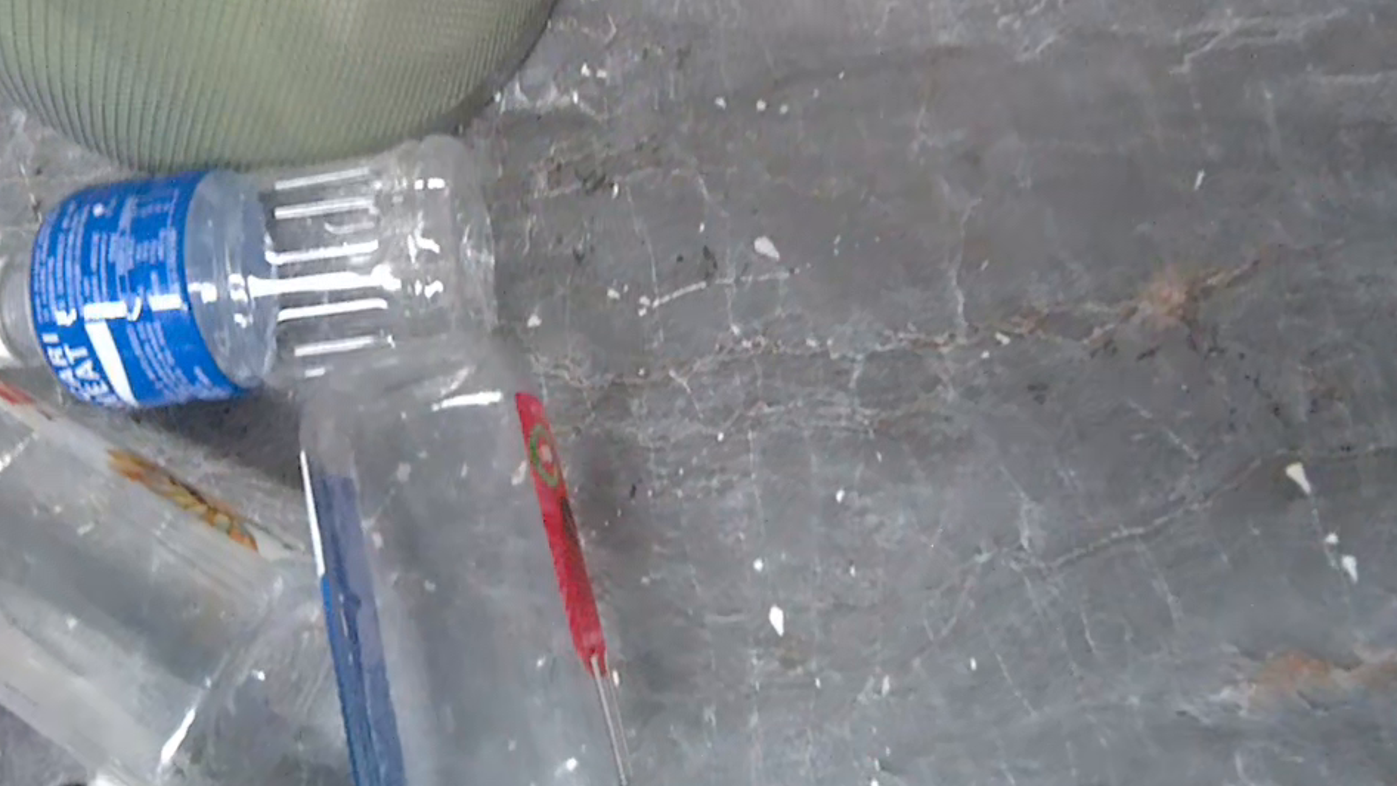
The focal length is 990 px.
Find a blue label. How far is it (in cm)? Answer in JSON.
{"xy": [117, 324], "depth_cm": 27.0}
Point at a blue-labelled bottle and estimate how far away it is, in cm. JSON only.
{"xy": [197, 287], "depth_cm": 26.9}
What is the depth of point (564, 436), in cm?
30.7
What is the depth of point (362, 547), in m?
0.243
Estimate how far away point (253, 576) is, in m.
0.245
